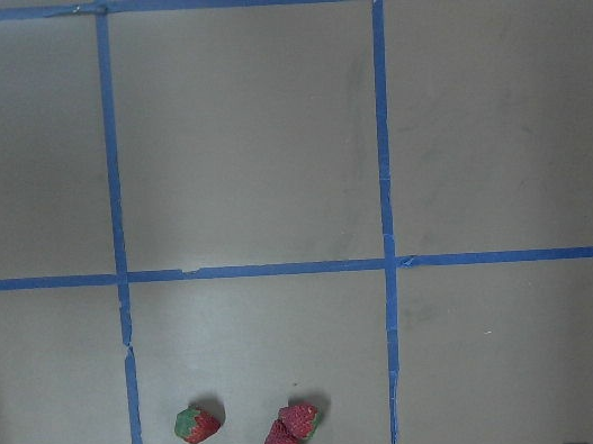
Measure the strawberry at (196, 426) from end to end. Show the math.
Actual size ≈ 3.2 cm
Edge pixels: (181, 412), (207, 437)
Size in the image = √((207 - 181)² + (437 - 412)²) = 36 px
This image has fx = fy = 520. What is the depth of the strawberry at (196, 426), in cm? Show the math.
Distance = focal length × actual size / size in the image = 520 × 3.2 / 36 = 46.2 cm
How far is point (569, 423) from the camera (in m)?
0.50
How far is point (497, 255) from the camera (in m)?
0.48
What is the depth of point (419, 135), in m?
0.47
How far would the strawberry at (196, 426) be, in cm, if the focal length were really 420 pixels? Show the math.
Distance = focal length × actual size / size in the image = 420 × 3.2 / 36 = 37.3 cm
